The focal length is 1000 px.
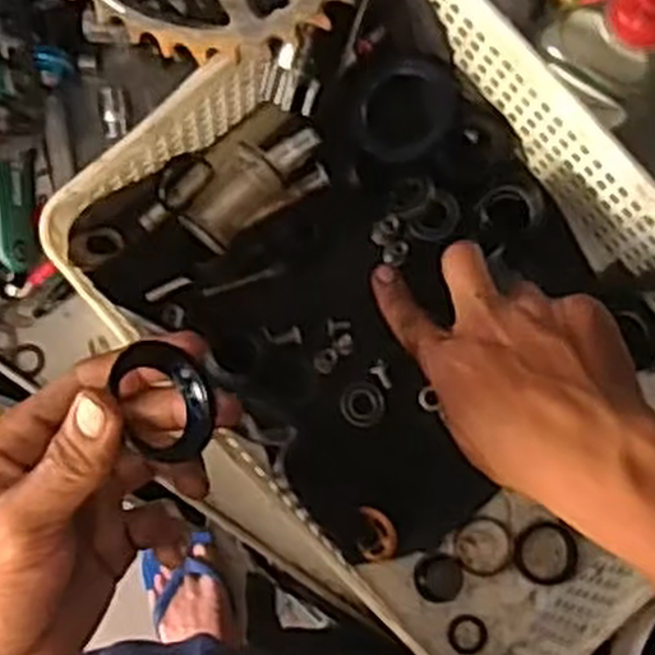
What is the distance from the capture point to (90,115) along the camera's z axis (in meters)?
0.563

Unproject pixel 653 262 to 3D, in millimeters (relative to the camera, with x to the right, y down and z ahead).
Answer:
(174, -35, 540)

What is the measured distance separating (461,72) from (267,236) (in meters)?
0.139

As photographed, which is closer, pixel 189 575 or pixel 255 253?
pixel 255 253

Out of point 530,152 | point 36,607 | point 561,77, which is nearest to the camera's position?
point 36,607

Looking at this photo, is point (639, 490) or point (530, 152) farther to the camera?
point (530, 152)

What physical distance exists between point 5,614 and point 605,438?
25.1 centimetres

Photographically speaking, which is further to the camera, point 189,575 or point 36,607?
point 189,575

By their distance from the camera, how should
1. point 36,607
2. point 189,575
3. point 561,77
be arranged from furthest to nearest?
point 189,575 > point 561,77 > point 36,607

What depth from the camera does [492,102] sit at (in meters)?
0.557

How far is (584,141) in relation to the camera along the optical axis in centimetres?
51.8

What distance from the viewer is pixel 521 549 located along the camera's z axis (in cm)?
54.7

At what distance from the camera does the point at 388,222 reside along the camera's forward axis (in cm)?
56.2

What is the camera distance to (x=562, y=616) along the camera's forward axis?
1.678ft

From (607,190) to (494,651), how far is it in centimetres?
25.2

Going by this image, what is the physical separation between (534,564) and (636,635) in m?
0.089

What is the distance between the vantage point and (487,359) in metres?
0.463

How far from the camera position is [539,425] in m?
0.438

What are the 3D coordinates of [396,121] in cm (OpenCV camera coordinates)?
(3.9, -11.5, 57.2)

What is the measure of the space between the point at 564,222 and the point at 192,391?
0.277 meters

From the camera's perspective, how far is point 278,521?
1.549 feet

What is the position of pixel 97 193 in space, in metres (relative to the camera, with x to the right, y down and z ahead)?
(-0.113, -0.065, 0.497)

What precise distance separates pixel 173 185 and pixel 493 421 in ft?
0.693
